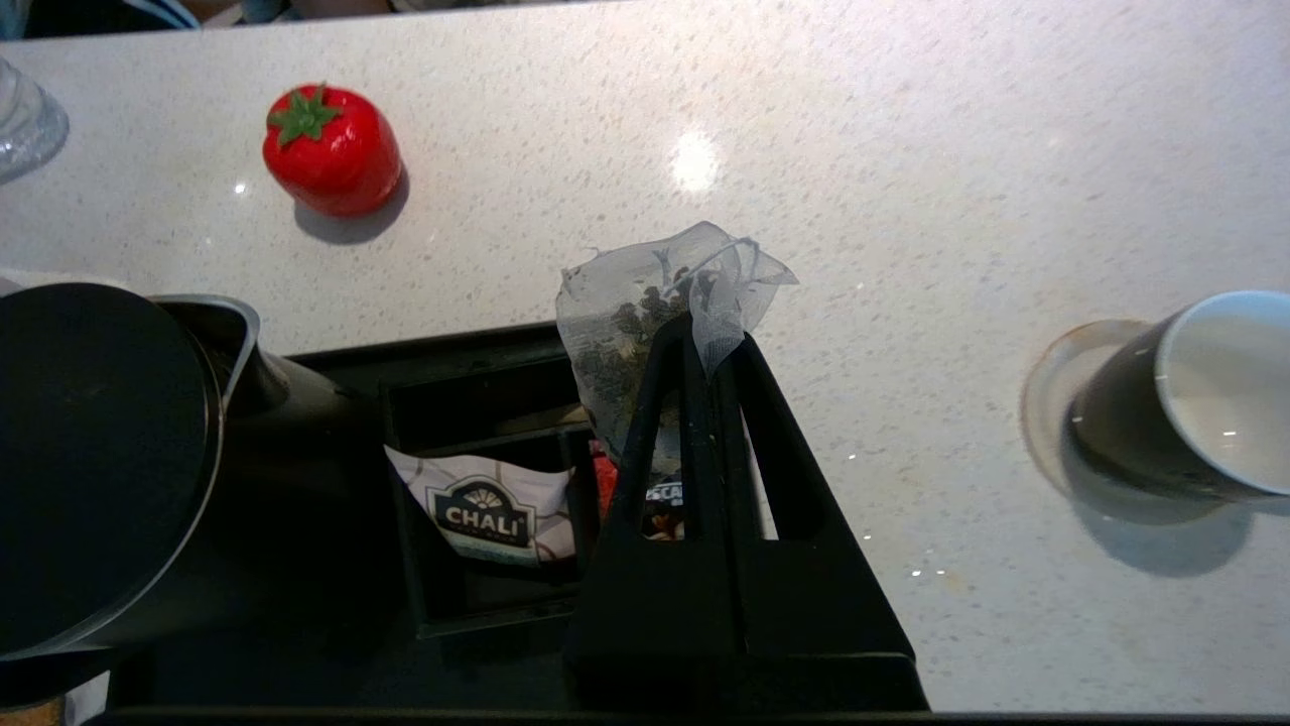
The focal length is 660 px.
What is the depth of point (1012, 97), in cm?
39.8
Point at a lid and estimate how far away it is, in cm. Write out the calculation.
Position in the image: (109, 399)
Edges: (109, 287), (109, 619)
Size in pixels = 619 - 287 = 332 px
Real size ~ 9.8 cm
Depth = focal length * real size / size in pixels = 660 * 9.8 / 332 = 19.5 cm
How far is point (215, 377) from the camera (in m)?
0.198
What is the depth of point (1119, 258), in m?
0.376
